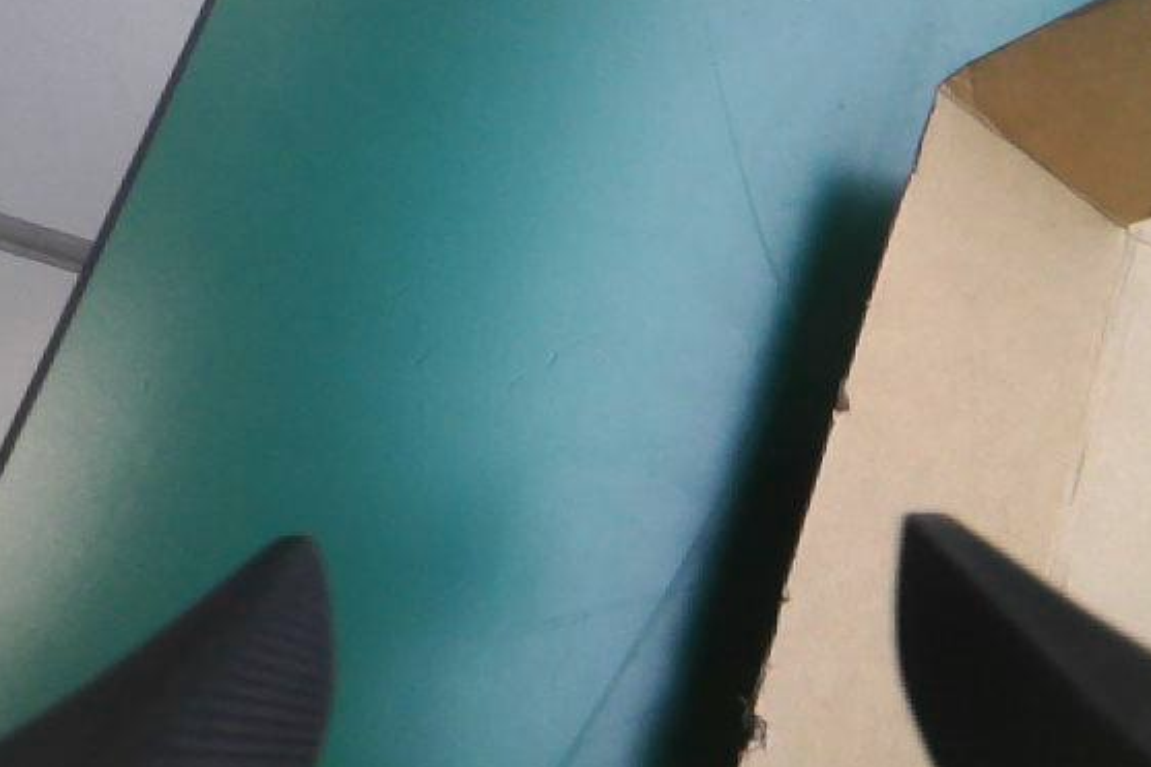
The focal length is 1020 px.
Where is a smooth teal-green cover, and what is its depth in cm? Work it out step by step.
Pixel: (501, 156)
Endpoints: (192, 58), (762, 425)
Size in the image = √((762 - 192)² + (425 - 58)²) = 678 px
True size ≈ 18.3 cm
Depth = focal length · true size / size in the image = 1020 · 18.3 / 678 = 27.5 cm
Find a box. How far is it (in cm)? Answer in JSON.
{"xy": [1061, 373], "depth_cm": 31.5}
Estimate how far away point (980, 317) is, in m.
0.299
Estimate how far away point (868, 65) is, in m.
0.315
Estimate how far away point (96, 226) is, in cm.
26.2
